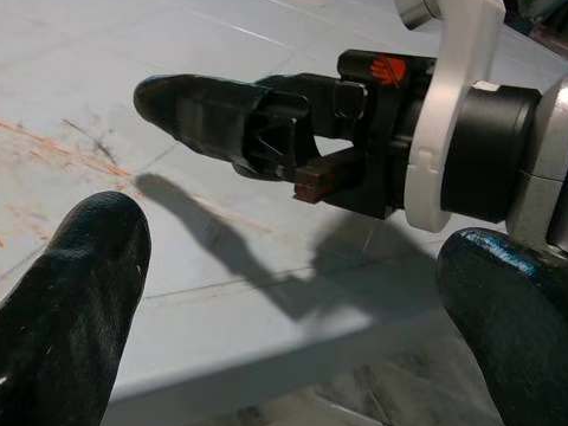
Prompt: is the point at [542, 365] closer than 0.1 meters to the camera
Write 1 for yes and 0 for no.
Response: 1

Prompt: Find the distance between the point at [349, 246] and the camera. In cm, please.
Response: 22.1 centimeters

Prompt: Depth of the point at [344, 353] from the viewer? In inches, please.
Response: 7.5 inches

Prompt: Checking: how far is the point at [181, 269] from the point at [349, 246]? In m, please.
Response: 0.079 meters

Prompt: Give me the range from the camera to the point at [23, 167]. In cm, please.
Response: 19.8 centimeters

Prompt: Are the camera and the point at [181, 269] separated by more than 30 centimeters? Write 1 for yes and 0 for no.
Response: 0

